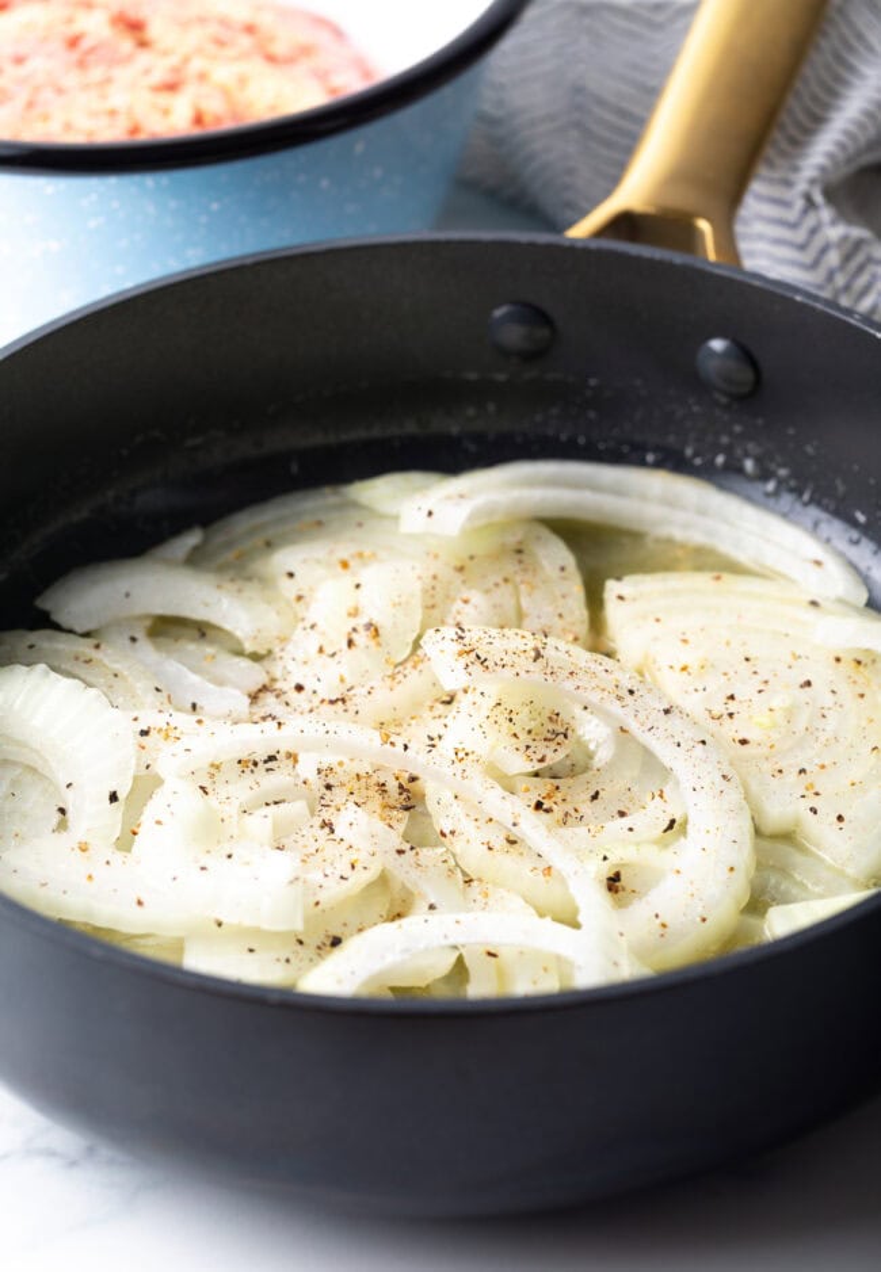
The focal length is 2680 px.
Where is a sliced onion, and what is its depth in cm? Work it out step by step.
Location: (430, 770)
Opposite edges: (214, 729), (617, 916)
Span in the image = √((617 − 214)² + (916 − 729)²) = 444 px
True span ≈ 9.0 cm
Distance from the camera = focal length × true span ÷ span in the image = 2680 × 9.0 ÷ 444 = 54.3 cm
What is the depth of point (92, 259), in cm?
70.5
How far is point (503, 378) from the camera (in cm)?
67.8
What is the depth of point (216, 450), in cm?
67.0
